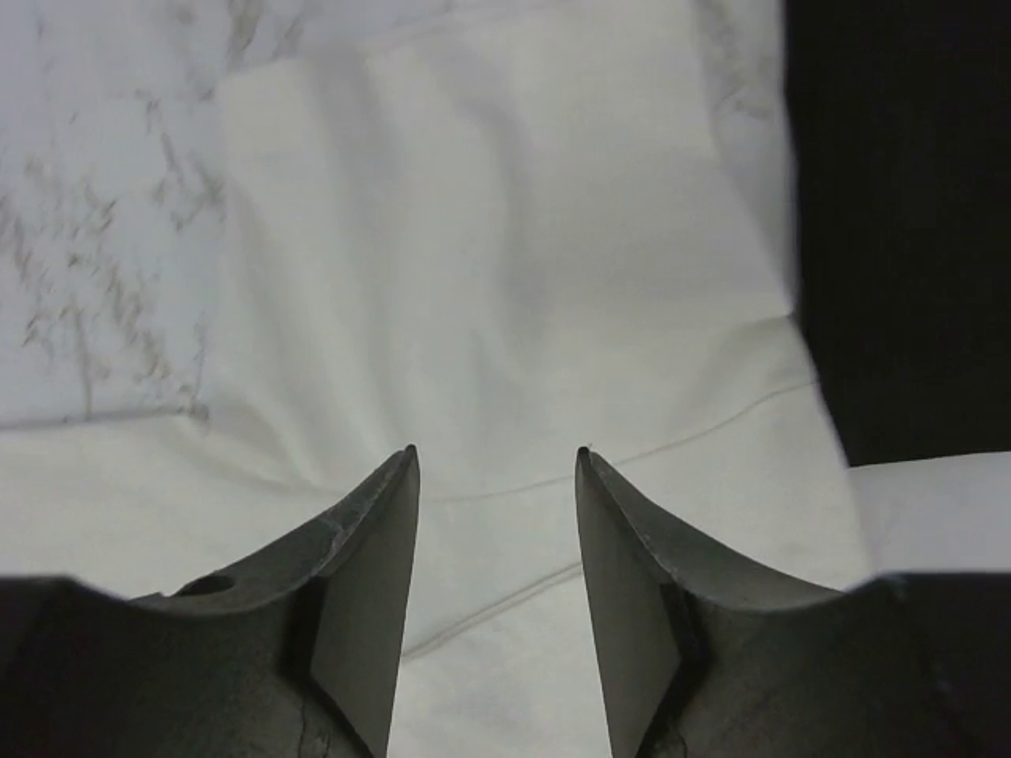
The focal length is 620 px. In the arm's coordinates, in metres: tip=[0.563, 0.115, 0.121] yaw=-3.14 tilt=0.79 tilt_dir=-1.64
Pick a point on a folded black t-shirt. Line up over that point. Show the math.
Folded black t-shirt: pixel (899, 220)
Where the gripper would land: (479, 414)
Error right in the picture ≈ 0.163 m
Error up in the picture ≈ 0.076 m
Picture right, in the arm's axes = (cos(yaw), sin(yaw)) = (cos(-3.14), sin(-3.14)) = (-1.000, -0.002)
Picture up, in the arm's axes = (-sin(yaw), cos(yaw)) = (0.002, -1.000)
Move = error right * picture right + error up * picture up = 0.163 * (-1.000, -0.002) + 0.076 * (0.002, -1.000) = (-0.163, -0.076) m
New position = tip + move = (0.563, 0.115) + (-0.163, -0.076) = (0.400, 0.039) m
Length of the move = sqrt((-0.163)^2 + (-0.076)^2) = 0.180 m
Lined up before moving (within 0.02 m)? 0.180 >= 0.02, so no
